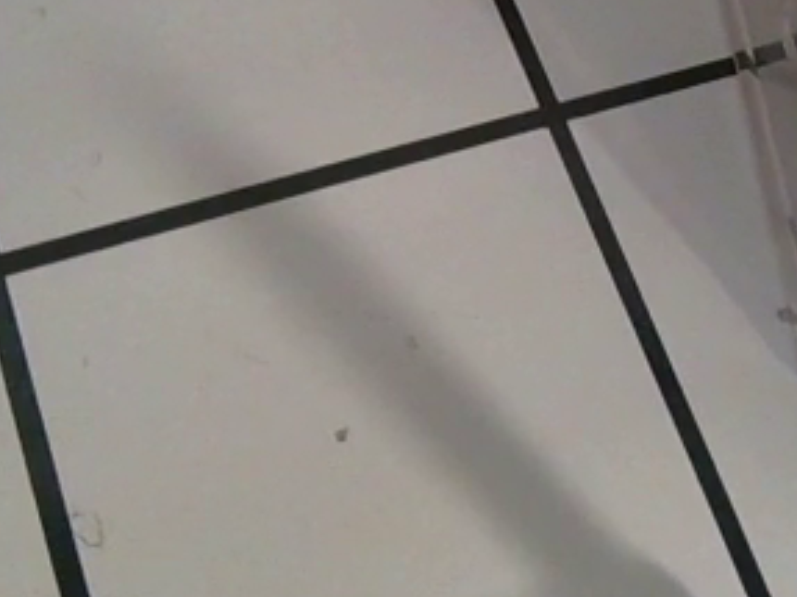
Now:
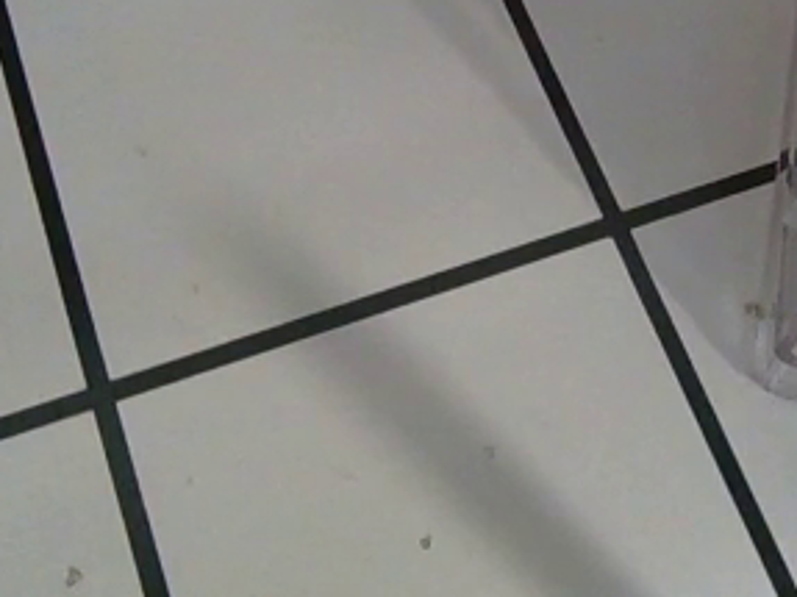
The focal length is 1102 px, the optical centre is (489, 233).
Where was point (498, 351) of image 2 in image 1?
[425, 239]
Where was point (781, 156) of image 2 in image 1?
[738, 55]
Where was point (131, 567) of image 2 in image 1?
[18, 453]
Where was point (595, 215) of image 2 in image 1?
[532, 104]
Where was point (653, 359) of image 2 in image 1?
[588, 255]
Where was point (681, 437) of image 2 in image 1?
[614, 335]
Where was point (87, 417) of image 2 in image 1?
out of view
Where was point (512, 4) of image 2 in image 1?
out of view
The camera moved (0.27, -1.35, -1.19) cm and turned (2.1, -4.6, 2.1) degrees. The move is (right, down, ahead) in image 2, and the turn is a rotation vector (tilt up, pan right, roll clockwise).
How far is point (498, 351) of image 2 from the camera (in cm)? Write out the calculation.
Match in image 1: (425, 239)
Lens distortion: small
With the camera's turn undone = (425, 239) rotated by (-2.1, 4.6, -2.1) degrees = (515, 280)
Disparity in y = 280 − 351 = -71 px
Pixels from centre = 280 − 233 = 47 px
Depth = (focal length × move down − pixels from centre × move ahead) ÷ disparity = (1102 × (-1.35) − 47 × (-1.19)) ÷ (-71) = (-1487.7 − (-55.93)) ÷ (-71) = -1431.77 ÷ (-71) = 20.2 cm
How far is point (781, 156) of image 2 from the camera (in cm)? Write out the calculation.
Match in image 1: (738, 55)
Lens distortion: small
With the camera's turn undone = (738, 55) rotated by (-2.1, 4.6, -2.1) degrees = (825, 82)
Disparity in y = 82 − 156 = -74 px
Pixels from centre = 82 − 233 = -151 px
Depth = (focal length × move down − pixels from centre × move ahead) ÷ disparity = (1102 × (-1.35) − (-151) × (-1.19)) ÷ (-74) = (-1487.7 − 179.69) ÷ (-74) = -1667.39 ÷ (-74) = 22.5 cm
